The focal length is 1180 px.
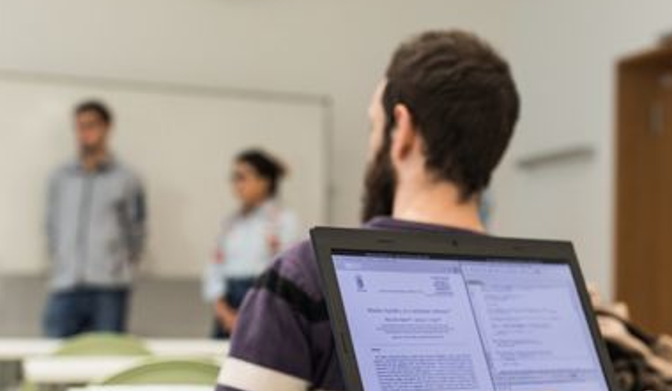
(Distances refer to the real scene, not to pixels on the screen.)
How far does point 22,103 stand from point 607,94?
284 cm

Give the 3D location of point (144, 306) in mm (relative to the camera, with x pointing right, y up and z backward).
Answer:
(-990, -576, -6075)

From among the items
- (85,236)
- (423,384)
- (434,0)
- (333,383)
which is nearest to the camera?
(423,384)

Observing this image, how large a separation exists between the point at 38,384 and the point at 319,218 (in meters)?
3.47

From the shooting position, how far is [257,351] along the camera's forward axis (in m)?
1.31

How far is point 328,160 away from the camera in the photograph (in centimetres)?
618

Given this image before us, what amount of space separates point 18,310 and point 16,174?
2.36 feet

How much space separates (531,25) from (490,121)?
17.0ft

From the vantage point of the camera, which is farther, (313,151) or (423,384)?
(313,151)

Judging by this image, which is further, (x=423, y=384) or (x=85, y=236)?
(x=85, y=236)

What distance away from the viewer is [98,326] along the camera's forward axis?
5.55 m

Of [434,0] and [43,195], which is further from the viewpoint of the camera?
[434,0]

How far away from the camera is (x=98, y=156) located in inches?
220

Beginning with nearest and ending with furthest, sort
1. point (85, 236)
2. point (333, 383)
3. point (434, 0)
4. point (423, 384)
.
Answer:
1. point (423, 384)
2. point (333, 383)
3. point (85, 236)
4. point (434, 0)

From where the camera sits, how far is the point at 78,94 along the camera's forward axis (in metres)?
5.78

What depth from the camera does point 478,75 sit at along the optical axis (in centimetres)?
156

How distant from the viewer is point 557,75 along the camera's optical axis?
628 cm

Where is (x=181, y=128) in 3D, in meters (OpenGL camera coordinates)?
(-0.77, 0.34, -5.93)

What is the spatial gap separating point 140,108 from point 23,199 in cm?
72

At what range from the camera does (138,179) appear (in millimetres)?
5712

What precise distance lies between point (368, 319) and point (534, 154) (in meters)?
5.61

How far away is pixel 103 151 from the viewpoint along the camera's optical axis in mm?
5623

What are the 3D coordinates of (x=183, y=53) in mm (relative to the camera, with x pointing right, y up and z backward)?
(-796, 736, -6187)
